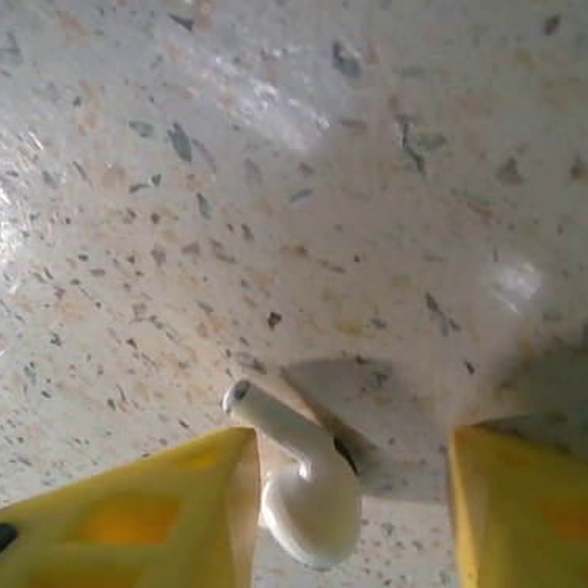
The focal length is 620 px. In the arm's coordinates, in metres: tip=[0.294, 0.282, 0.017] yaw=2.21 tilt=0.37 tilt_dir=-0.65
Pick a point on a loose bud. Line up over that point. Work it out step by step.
Loose bud: pixel (308, 494)
Going straight down, the gripper lands at: (366, 428)
Offset right in the image ≈ -0.005 m
Offset up in the image ≈ -0.007 m
Image right, in the arm's axes = (cos(yaw), sin(yaw)) = (cos(2.21), sin(2.21)) = (-0.597, 0.803)
Image up, in the arm's axes = (-sin(yaw), cos(yaw)) = (-0.803, -0.597)
Move = offset right × image right + offset up × image up = -0.005 × (-0.597, 0.803) + (-0.007) × (-0.803, -0.597) = (0.009, 0.000) m
Target = tip + move = (0.294, 0.282) + (0.009, 0.000) = (0.303, 0.282) m
Length of the move = √(0.009² + 0.000²) = 0.009 m
Lined up to begin with (within 0.02 m)? 0.009 < 0.02, so yes
